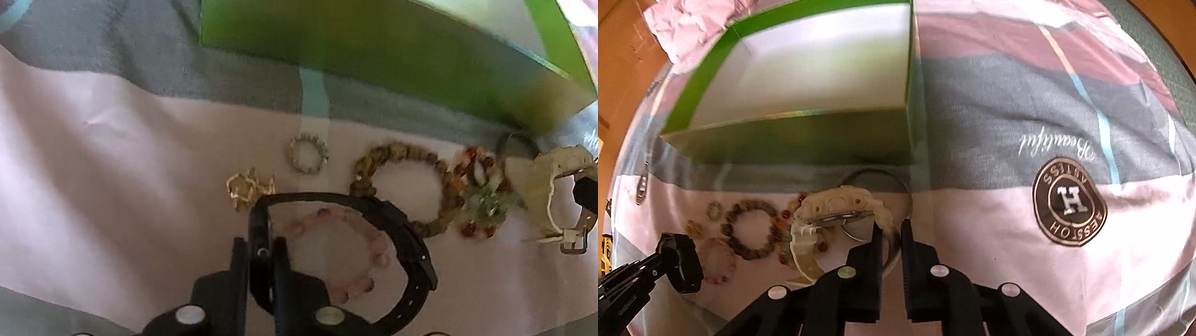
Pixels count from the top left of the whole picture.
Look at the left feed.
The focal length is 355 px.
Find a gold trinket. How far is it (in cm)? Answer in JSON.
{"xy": [251, 189], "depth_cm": 15.8}
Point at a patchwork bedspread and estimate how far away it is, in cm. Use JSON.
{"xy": [56, 149], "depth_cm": 15.6}
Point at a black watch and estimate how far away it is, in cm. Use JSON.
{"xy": [401, 246], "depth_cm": 14.0}
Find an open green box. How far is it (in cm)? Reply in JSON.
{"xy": [372, 34], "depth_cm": 16.8}
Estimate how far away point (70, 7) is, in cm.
19.2
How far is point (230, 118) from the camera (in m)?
0.182
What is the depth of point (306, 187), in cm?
17.5
